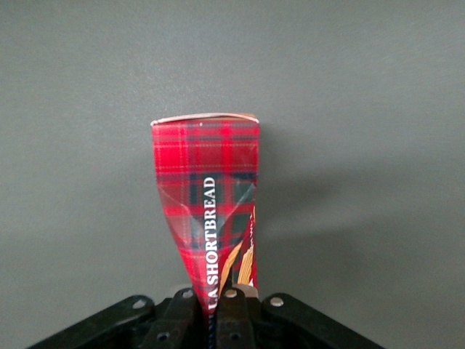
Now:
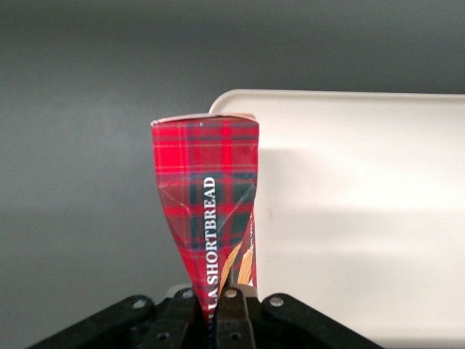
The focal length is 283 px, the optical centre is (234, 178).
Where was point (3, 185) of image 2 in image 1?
[261, 63]
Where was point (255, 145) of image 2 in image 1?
moved
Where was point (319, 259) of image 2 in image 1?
out of view
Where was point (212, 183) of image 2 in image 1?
moved
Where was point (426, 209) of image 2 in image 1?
out of view
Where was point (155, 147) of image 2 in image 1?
moved
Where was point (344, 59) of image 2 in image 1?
out of view
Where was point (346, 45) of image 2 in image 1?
out of view
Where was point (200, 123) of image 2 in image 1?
moved
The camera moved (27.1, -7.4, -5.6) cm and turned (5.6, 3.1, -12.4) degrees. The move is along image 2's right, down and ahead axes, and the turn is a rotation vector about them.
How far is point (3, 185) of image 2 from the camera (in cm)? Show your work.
Same point in image 1: (261, 63)
Lens distortion: small
Corrected for the turn = (261, 63) rotated by (-5.6, -3.1, 12.4) degrees = (265, 101)
Shift in x = 265 - 3 = 262 px
Pixels from centre = 265 - 234 = 31 px
Depth = (focal length * move right - pixels from centre * move ahead) / shift = (283 * 27.1 - 31 * (-5.6)) / 262 = (7669.3 - (-173.6)) / 262 = 7842.9 / 262 = 29.9 cm
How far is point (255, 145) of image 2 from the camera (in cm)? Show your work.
Same point in image 1: it moved, so can't triangulate
Depth by eye ≈ 11.6 cm
